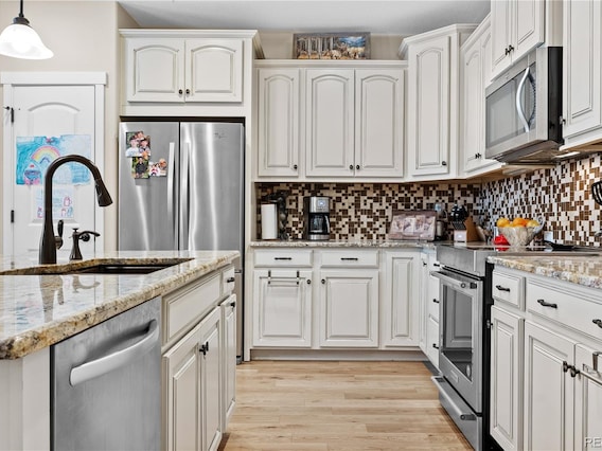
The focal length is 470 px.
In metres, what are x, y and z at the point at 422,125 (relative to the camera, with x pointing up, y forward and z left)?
(0.79, 3.67, -0.95)

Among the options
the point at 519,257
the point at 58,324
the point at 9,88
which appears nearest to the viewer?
the point at 58,324

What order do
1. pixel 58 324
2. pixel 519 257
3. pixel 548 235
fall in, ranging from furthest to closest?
pixel 548 235 → pixel 519 257 → pixel 58 324

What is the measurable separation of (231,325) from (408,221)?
2.24 meters

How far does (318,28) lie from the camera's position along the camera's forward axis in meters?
4.02

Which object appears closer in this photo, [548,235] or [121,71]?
[548,235]

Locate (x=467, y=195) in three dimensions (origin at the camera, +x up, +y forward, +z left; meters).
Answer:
(0.27, 4.11, -1.47)

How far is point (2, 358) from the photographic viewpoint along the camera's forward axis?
0.62 meters

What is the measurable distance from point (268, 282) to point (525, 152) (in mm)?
2011

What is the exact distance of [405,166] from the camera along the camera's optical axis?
385 cm

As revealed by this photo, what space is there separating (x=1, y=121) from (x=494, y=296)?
358 centimetres

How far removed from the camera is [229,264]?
2303 millimetres

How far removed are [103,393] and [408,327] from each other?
297 centimetres

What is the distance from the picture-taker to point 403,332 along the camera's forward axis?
3599mm

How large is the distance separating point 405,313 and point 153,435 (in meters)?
2.68

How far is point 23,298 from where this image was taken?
942mm

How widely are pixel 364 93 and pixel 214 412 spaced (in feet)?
9.16

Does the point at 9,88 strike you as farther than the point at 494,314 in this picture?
Yes

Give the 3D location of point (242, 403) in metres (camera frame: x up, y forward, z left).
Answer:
(-1.04, 2.75, 0.34)

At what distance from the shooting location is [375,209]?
4.18m

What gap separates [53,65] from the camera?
3554 mm

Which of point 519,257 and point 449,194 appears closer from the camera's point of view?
point 519,257

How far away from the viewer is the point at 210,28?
4017mm
